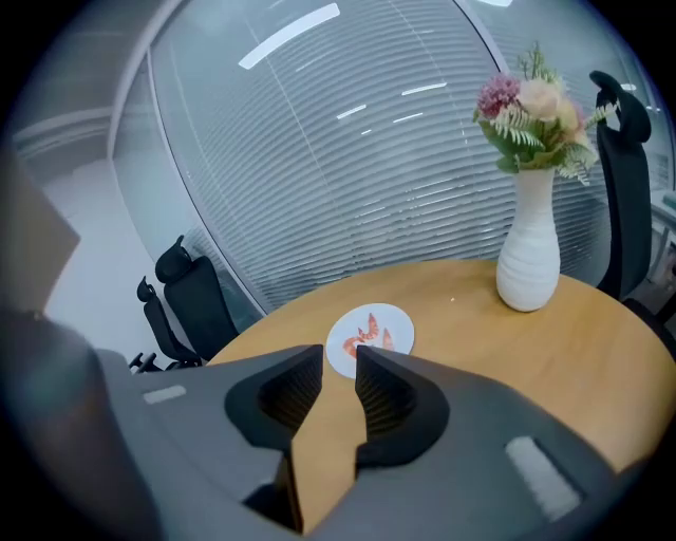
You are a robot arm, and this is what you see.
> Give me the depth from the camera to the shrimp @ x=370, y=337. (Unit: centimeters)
24.9
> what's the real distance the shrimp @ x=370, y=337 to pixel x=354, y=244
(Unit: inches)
10.8
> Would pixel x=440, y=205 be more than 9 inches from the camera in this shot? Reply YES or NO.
YES
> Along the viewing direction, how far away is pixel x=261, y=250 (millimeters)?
556
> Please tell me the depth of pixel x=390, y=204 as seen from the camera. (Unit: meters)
0.371
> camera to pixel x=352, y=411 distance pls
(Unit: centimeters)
16.4
